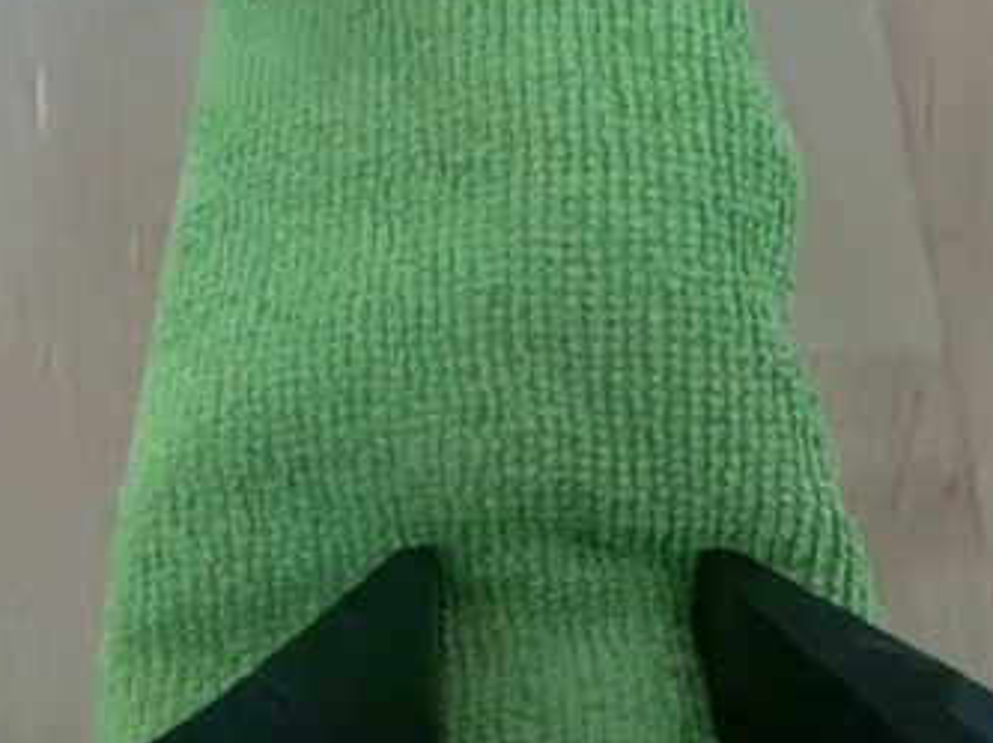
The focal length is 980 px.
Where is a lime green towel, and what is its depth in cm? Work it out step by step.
Position in the image: (478, 374)
Opposite edges: (153, 356), (830, 466)
Span in the image = sqrt((830 - 153)**2 + (466 - 356)**2) = 686 px
True span ~ 8.1 cm
Distance = focal length * true span / span in the image = 980 * 8.1 / 686 = 11.6 cm
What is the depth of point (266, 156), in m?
0.122
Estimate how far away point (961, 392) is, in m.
0.126
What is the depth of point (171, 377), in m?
0.118
